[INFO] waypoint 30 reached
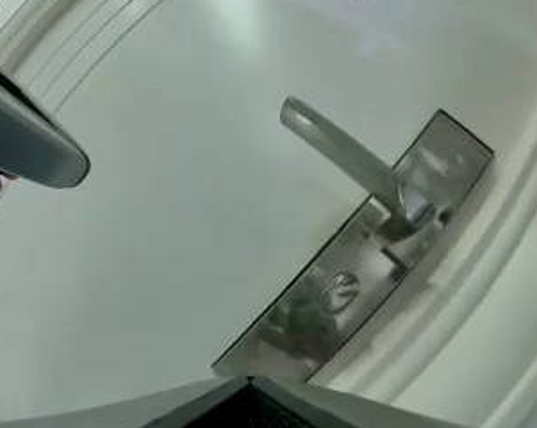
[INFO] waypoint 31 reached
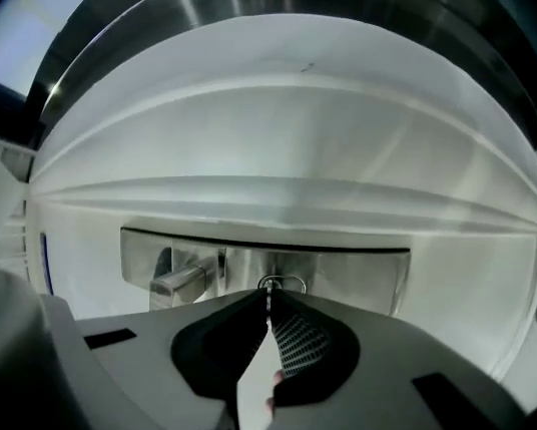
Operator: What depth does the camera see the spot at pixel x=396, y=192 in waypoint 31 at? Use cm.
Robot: 8.8
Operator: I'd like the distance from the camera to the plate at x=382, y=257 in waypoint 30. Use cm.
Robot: 21.0
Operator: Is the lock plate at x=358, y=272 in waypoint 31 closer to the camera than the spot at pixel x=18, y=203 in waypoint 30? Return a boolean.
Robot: True
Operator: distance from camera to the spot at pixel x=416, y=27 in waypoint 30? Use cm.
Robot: 27.4
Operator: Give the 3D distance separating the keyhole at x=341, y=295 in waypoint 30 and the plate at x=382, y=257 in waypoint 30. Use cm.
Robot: 4.5
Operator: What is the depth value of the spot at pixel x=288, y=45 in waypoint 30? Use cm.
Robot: 29.2
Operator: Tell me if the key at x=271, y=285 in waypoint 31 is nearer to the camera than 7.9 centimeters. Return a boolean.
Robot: False
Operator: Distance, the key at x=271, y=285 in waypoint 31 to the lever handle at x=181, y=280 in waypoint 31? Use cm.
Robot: 7.0
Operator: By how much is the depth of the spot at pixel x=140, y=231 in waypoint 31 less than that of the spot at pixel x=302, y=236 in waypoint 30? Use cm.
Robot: 9.4
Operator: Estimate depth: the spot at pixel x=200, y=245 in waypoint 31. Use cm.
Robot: 12.4
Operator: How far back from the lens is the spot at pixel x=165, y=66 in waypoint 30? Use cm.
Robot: 31.6
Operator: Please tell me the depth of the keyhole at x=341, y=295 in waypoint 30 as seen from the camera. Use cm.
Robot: 20.9
